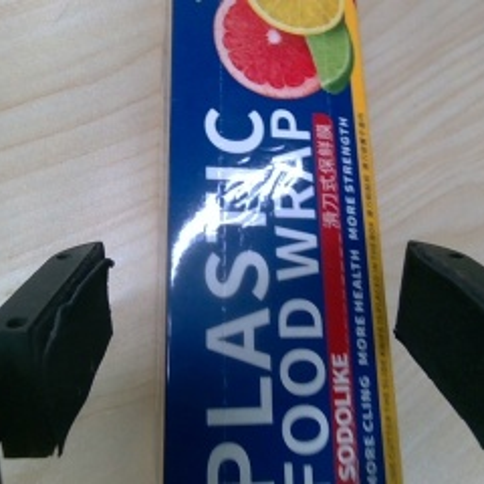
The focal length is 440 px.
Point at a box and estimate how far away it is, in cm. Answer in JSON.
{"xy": [281, 404], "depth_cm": 11.6}
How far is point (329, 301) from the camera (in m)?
0.12
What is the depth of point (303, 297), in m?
0.12
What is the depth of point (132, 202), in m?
0.15
